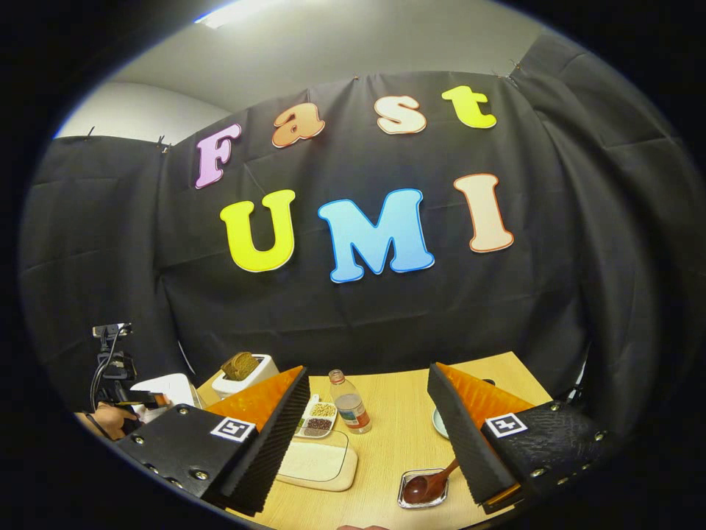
**Question:** What distance is there between the surface at [368, 422] and the surface at [465, 132]? Reply in plain English.
**Answer:** A string stretched from the surface at [368, 422] to the surface at [465, 132] would measure 104.8 centimeters.

**Question:** Tell me how far it is between the surface at [377, 240] and the surface at [201, 219]. Reply in plain English.
**Answer:** The real-world distance between the surface at [377, 240] and the surface at [201, 219] is approximately 72.6 centimeters.

**Question:** If you measured straight from the surface at [205, 171] to the surface at [515, 168] with a ruler, what would you get? Reply in plain English.
**Answer:** The segment joining the surface at [205, 171] and the surface at [515, 168] has a length of 124.7 centimeters.

**Question:** Distance from camera to the surface at [515, 168]: does it exceed 100 centimeters?
**Answer:** no

**Question:** What's the camera depth reading for the surface at [201, 219]? Reply in plain English.
**Answer:** The surface at [201, 219] sits 82.9 centimeters from the camera.

**Question:** Is the surface at [205, 171] or is the surface at [465, 132] the farther one from the camera? Reply in plain English.
**Answer:** Of the surface at [205, 171] and the surface at [465, 132], the more remote from the camera is the surface at [205, 171].

**Question:** Distance of the surface at [368, 422] from the lens? Reply in plain English.
**Answer:** In this image, the depth of the surface at [368, 422] is roughly 41.5 centimeters.

